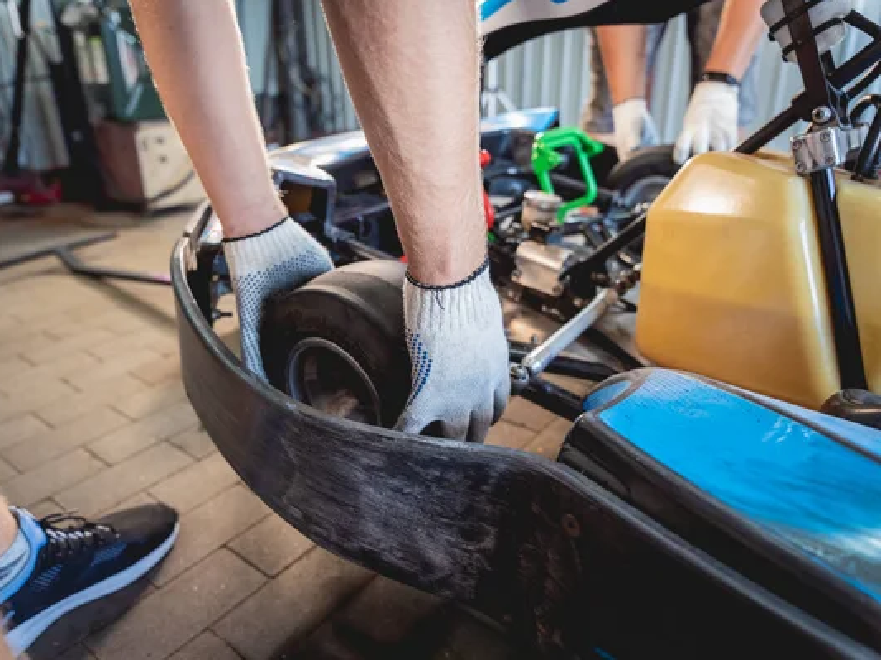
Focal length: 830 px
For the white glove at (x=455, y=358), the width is 3.5 inches.
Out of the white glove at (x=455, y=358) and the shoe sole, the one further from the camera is the shoe sole.
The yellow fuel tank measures 11.2 inches across.
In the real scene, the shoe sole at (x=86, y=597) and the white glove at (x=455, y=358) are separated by 20.2 inches, point to point.
